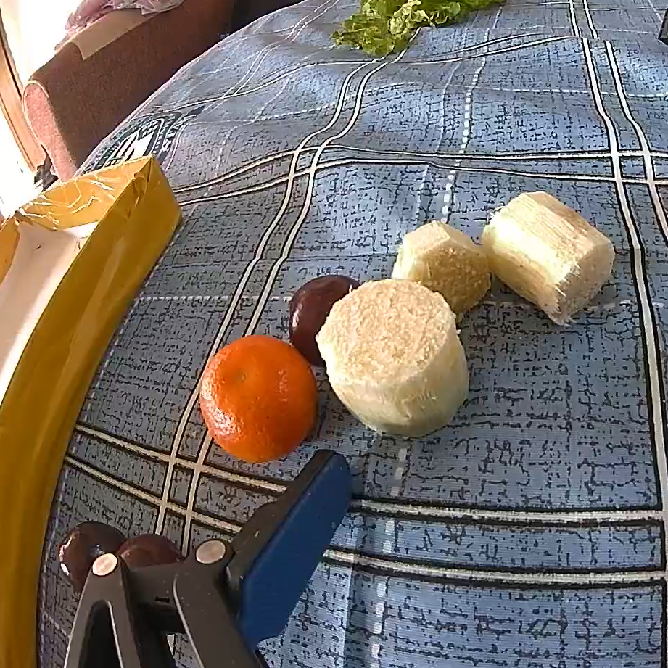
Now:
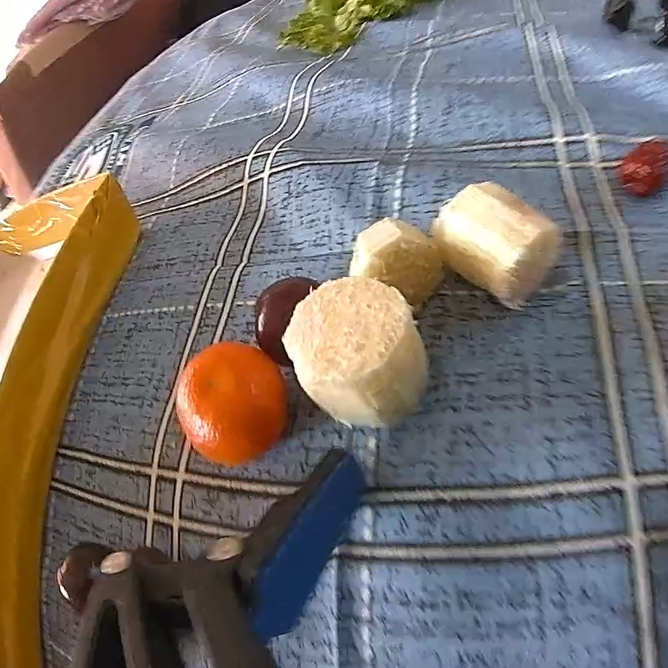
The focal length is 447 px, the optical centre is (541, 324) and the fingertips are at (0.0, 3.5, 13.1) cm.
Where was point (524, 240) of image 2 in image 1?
[576, 254]
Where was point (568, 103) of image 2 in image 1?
[623, 118]
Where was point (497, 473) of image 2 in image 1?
[531, 494]
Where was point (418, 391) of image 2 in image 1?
[455, 403]
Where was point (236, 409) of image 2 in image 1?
[262, 404]
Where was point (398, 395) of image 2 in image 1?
[434, 406]
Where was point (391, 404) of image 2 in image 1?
[425, 414]
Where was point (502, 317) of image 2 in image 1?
[548, 332]
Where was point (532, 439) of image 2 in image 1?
[570, 462]
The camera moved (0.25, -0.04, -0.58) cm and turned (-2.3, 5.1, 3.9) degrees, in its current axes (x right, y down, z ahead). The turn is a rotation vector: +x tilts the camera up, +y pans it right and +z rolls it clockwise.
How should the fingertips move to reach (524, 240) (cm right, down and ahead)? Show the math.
In image 1: (576, 254)
Lens distortion: small
Corrected for the turn = (576, 254) rotated by (2.3, -5.1, -3.9) degrees = (531, 235)
Shift in x = 531 - 524 = 7 px, too small to triangulate
Depth ≈ 13.1 cm
Right of the camera = (x - centre x) × depth / focal length = (524 - 541) × 13.1 / 447 = -0.5 cm
Down from the camera = (y - centre y) × depth / focal length = (240 - 324) × 13.1 / 447 = -2.5 cm
From the fingertips = (right, down, depth) - fingertips = (-0.5, -2.5, 13.1) - (0.0, 3.5, 13.1) = (-0.5, -6.0, 0.0) cm
Between the fingers? no
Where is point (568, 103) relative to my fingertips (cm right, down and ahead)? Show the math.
In image 1: (623, 118)
Lens distortion: too large to triangulate
Depth ≈ 21.7 cm
Right of the camera ≈ 1.4 cm
Down from the camera ≈ -11.8 cm
From the fingertips = (right, down, depth) - fingertips = (1.4, -11.8, 21.7) - (0.0, 3.5, 13.1) = (1.4, -15.3, 8.6) cm
Between the fingers? no
